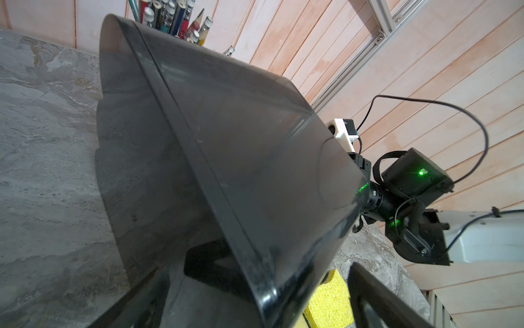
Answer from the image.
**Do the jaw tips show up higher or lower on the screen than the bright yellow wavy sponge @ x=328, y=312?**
In the shot, the jaw tips appear higher than the bright yellow wavy sponge @ x=328, y=312.

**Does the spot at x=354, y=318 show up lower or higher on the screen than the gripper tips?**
The spot at x=354, y=318 is lower in the camera image.

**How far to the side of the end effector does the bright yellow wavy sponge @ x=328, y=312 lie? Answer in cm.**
Roughly 10.8 centimeters right for the bright yellow wavy sponge @ x=328, y=312.

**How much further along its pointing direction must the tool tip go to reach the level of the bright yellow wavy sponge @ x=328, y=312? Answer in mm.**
The bright yellow wavy sponge @ x=328, y=312 is 93 millimeters ahead.

